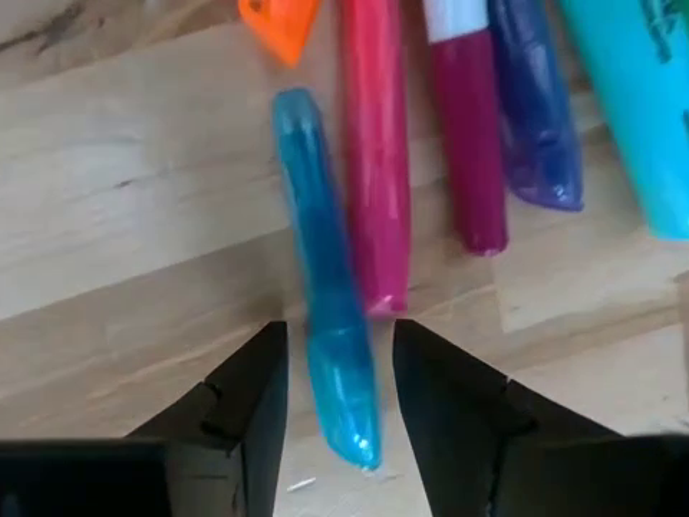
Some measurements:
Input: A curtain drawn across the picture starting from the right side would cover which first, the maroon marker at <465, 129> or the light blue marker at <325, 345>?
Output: The maroon marker.
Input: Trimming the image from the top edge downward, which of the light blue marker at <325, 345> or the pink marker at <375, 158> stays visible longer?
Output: The light blue marker.
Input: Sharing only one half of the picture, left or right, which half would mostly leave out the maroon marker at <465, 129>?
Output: Left.
